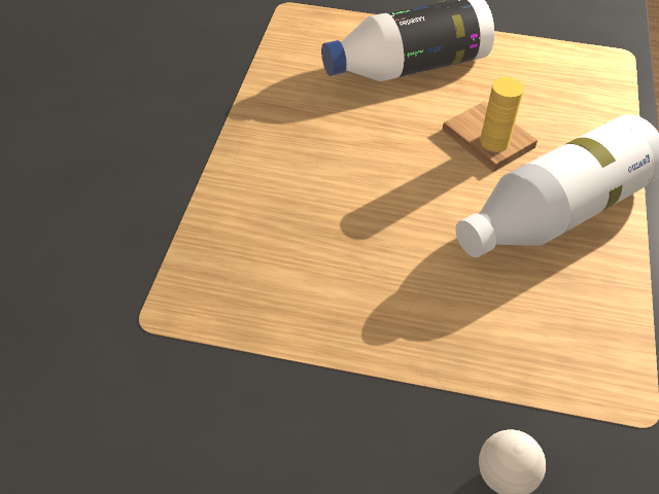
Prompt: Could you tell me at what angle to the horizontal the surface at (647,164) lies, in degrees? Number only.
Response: 58

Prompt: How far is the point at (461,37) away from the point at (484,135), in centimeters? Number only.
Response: 11.1

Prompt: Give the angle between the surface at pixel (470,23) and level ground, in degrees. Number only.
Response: 42

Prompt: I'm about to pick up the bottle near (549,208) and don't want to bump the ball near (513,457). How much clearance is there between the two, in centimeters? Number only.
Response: 13.8

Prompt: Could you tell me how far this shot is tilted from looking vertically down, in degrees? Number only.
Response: 40

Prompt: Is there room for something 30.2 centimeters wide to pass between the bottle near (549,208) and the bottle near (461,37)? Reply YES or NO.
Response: NO.

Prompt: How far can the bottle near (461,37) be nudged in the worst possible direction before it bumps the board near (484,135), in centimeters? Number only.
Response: 5.2

